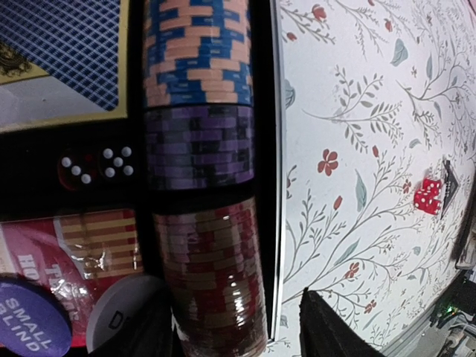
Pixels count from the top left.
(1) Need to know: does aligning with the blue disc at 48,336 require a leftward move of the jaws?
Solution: yes
